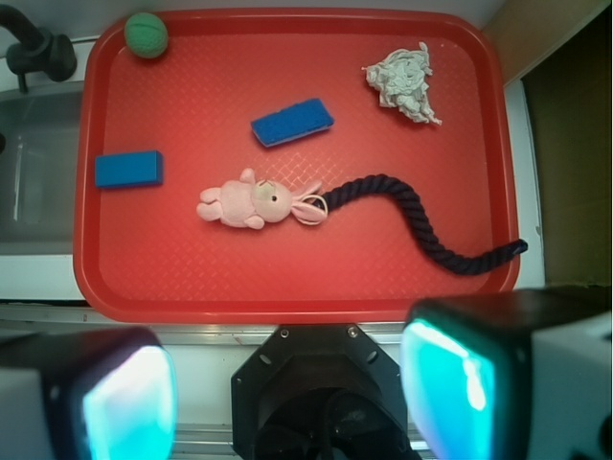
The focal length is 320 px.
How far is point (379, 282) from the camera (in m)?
0.285
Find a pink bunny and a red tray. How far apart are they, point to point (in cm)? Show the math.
Pink bunny: at (250, 202), depth ≈ 25.9 cm
Red tray: at (288, 287), depth ≈ 28.4 cm
Difference across the image ≈ 7.9 cm
Depth difference = 28.4 − 25.9 = 2.5 cm
Total distance = √(difference across the image² + depth difference²) = √(7.9² + 2.5²) = 8.3 cm
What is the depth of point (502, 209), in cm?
28.8
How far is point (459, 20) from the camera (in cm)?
29.5
